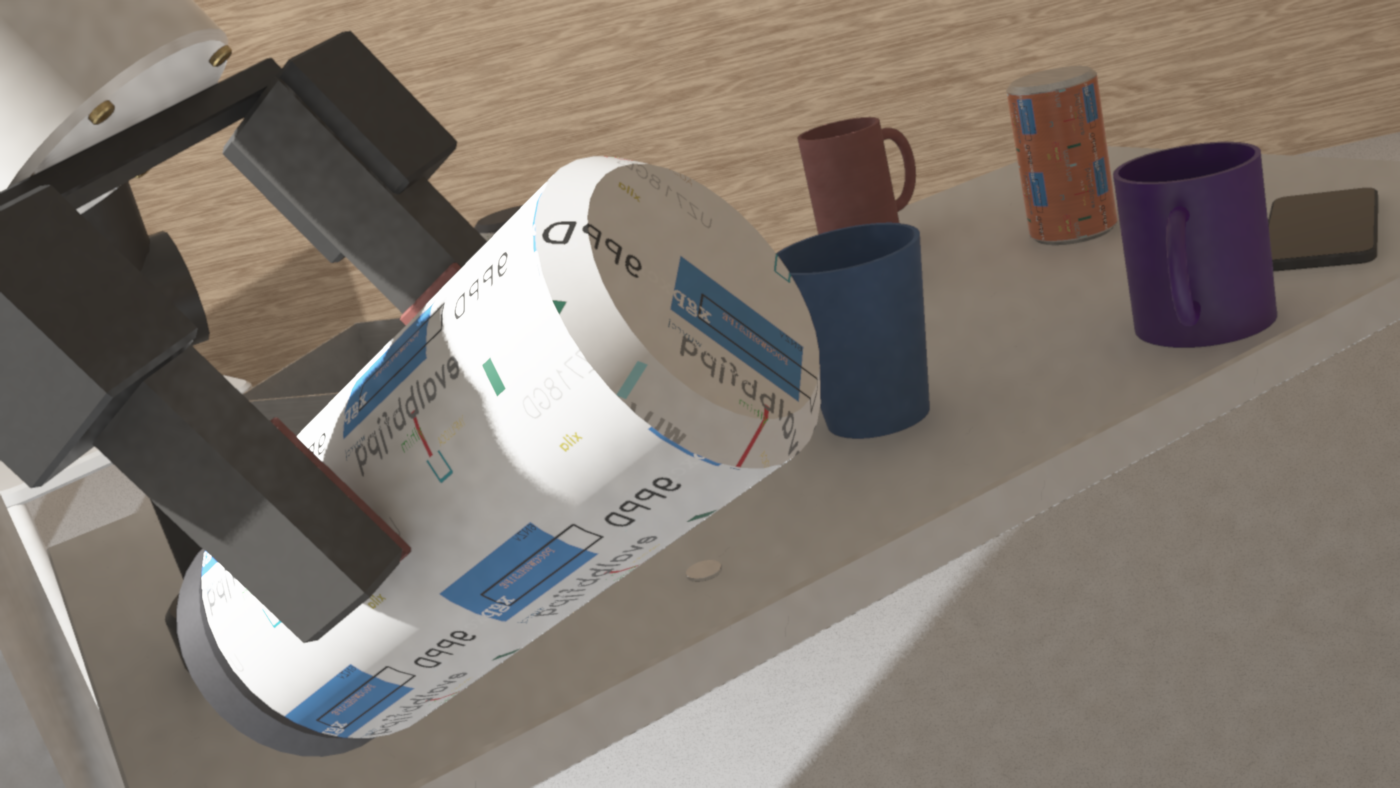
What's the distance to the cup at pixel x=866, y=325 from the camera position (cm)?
77.1 centimetres.
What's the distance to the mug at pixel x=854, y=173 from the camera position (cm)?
111.5 centimetres.
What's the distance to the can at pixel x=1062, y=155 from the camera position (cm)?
102.4 centimetres.
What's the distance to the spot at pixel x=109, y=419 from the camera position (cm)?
23.5 centimetres.
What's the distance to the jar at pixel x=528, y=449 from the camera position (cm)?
22.9 centimetres.
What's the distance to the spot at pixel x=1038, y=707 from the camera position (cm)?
175.5 centimetres.
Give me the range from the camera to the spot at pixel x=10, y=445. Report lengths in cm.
23.2 centimetres.
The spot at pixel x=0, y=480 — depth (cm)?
213.5 centimetres.
